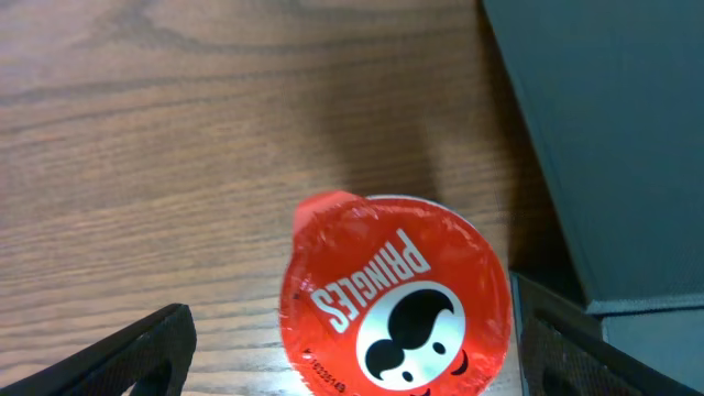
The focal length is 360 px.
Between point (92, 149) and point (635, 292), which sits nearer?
point (635, 292)

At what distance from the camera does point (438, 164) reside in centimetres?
20.3

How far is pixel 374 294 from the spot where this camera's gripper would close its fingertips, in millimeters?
15

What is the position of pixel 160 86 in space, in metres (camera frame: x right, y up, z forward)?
(-0.119, 0.069, 0.218)

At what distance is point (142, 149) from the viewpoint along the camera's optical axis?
0.717ft

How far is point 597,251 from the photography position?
127mm

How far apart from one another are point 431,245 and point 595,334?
0.075 metres

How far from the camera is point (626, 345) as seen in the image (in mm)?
120

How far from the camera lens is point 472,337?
0.106 meters

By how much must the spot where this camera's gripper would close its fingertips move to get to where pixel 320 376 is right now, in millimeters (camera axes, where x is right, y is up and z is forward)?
(-9, -20, 13)

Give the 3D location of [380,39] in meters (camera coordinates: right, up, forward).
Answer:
(0.015, 0.092, 0.205)

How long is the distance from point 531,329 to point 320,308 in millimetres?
58

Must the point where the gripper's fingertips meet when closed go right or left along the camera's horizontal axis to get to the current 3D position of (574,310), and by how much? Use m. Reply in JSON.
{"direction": "right", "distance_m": 0.084}

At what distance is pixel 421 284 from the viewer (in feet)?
0.351

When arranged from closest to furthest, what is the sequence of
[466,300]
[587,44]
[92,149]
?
[466,300]
[587,44]
[92,149]

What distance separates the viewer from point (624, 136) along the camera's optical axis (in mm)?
143

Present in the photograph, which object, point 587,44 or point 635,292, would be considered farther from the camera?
point 587,44

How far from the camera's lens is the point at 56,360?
8.80 inches

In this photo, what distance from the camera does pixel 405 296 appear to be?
0.353ft

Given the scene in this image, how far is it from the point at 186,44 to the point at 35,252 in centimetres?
16.3

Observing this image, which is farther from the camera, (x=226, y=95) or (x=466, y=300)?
(x=226, y=95)

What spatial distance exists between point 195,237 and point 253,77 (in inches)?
4.01

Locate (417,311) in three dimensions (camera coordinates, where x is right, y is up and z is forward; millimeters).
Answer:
(19, -34, 107)

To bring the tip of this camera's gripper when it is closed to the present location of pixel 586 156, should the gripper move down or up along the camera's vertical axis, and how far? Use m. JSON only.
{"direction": "up", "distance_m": 0.050}

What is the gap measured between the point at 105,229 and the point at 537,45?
0.872 feet

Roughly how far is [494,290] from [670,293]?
2.60 inches

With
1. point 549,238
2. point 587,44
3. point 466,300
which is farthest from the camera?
point 549,238
